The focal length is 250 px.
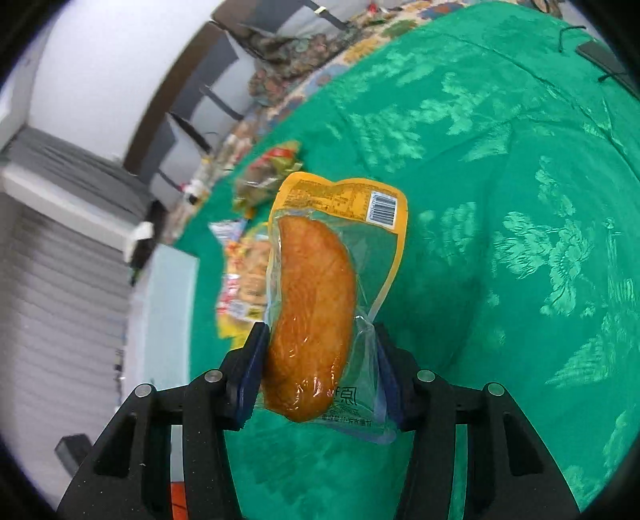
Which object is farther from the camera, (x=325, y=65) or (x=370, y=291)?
(x=325, y=65)

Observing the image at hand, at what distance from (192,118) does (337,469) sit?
4.842 ft

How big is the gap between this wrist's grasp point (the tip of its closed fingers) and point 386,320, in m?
0.07

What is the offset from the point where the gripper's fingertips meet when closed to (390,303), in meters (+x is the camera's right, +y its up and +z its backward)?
(0.053, 0.009, -0.045)

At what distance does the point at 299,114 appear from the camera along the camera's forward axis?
1.330 feet

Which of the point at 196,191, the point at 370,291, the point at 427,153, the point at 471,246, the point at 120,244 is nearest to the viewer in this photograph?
the point at 370,291

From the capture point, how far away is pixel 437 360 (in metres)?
0.14

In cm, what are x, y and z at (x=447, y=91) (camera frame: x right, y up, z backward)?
(14.3, 19.1, -19.2)

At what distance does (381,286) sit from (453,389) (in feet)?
0.21

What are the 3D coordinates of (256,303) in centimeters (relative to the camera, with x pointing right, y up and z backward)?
(-6.3, -4.0, -24.9)

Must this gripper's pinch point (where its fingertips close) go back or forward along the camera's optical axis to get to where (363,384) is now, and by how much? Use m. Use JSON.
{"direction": "back", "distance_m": 0.029}

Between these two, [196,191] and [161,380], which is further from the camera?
[196,191]

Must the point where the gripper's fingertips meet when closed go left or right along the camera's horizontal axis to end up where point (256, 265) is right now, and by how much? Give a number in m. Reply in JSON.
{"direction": "left", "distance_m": 0.067}

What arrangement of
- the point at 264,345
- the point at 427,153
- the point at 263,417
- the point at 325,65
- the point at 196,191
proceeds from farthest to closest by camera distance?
the point at 196,191
the point at 325,65
the point at 263,417
the point at 427,153
the point at 264,345

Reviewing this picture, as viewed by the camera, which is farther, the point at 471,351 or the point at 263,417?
the point at 263,417

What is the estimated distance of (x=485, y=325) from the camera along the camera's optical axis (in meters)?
0.12

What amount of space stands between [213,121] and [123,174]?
3.489 feet

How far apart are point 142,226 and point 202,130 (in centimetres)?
81.3

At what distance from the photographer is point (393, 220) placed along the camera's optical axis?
127 mm

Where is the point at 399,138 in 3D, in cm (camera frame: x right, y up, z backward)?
(8.4, 13.0, -22.0)

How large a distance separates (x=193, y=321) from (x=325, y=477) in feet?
1.20

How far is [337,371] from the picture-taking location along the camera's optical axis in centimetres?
9.2

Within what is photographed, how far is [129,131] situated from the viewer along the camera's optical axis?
1162 millimetres

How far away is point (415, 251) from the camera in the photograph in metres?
0.17

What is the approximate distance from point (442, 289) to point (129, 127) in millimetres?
1951

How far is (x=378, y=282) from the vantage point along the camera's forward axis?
120mm

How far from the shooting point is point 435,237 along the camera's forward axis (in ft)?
0.54
